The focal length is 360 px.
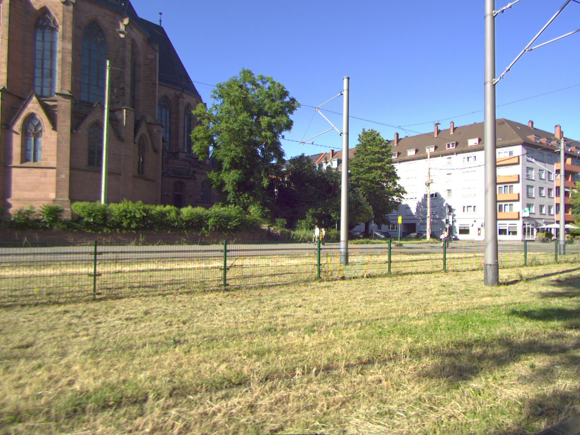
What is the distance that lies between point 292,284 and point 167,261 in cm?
732

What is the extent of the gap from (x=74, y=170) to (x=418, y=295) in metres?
31.1

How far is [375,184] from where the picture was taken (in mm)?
52662

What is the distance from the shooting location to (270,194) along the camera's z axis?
3924cm

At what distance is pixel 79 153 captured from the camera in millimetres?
30597

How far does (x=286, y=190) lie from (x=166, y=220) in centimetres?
1783

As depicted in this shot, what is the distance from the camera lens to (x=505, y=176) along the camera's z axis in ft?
187

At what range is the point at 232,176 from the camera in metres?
36.0

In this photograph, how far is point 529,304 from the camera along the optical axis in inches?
267

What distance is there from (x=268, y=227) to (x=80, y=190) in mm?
16818

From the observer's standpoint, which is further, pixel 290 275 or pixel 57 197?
pixel 57 197

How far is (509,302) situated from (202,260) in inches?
467

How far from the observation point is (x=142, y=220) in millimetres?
27585

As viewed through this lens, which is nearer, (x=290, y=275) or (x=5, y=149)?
(x=290, y=275)

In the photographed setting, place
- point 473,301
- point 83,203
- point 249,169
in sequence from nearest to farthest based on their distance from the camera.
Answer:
point 473,301 → point 83,203 → point 249,169

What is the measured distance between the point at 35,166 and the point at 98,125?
5812 mm

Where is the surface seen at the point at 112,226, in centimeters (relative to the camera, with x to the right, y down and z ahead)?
(-1298, 60, 2651)

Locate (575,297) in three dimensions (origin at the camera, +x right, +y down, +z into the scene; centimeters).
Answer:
(620, 167, 756)

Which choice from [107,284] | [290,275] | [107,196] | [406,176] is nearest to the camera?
[107,284]

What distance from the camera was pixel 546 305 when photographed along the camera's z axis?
6.74m

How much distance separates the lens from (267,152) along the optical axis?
35.9 metres

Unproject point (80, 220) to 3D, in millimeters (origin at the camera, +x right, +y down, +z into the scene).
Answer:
(-14735, 247, 25557)

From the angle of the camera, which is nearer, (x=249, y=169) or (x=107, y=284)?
(x=107, y=284)
